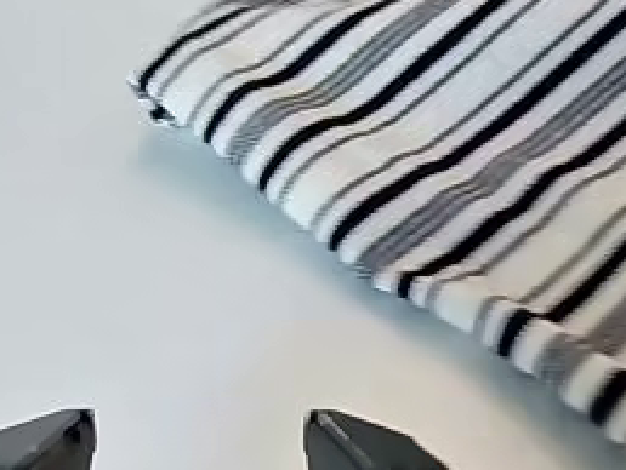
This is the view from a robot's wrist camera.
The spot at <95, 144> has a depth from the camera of 8 in.
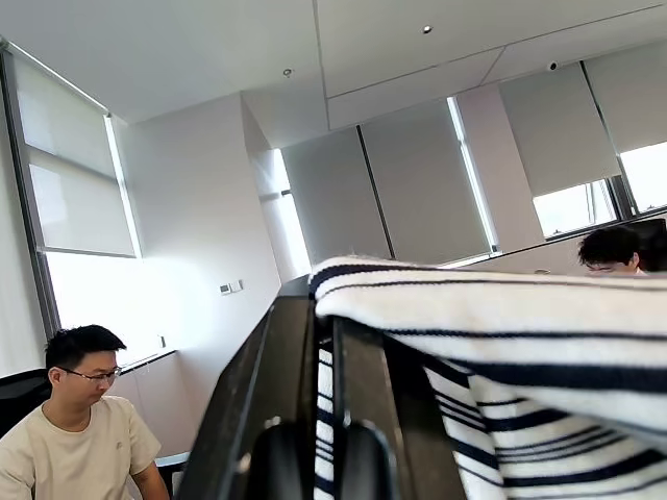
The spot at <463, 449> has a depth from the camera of 3 in.
